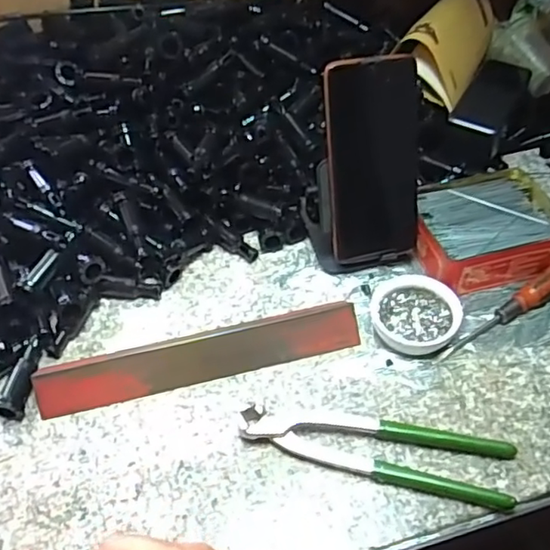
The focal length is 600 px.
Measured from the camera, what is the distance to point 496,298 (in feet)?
1.745

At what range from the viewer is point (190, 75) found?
0.629 meters

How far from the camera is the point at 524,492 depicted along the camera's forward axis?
1.365ft

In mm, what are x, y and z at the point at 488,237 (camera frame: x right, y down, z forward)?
(190, -33, 535)

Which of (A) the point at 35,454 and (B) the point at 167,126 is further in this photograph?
(B) the point at 167,126

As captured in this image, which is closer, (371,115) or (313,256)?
(371,115)

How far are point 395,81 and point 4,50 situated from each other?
1.362 ft

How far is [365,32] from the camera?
69.9cm

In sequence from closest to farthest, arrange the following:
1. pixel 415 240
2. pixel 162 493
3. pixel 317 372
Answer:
1. pixel 162 493
2. pixel 317 372
3. pixel 415 240

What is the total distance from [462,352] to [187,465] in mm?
242

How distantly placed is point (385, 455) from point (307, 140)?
1.097 feet

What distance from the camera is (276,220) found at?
22.49 inches

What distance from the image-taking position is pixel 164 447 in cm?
45.0

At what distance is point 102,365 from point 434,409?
10.41 inches

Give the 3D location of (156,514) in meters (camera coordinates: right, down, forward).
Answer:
(-0.083, 0.168, 0.415)

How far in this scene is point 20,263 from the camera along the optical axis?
1.839 ft

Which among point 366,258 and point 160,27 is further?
point 160,27

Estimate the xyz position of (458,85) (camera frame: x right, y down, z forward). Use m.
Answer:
(0.199, -0.204, 0.660)

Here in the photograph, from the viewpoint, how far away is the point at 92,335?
20.73 inches

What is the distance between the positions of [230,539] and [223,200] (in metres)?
0.321

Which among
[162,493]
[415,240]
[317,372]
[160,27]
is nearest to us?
[162,493]

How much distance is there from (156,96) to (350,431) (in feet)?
1.271

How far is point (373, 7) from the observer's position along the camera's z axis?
75.1 cm
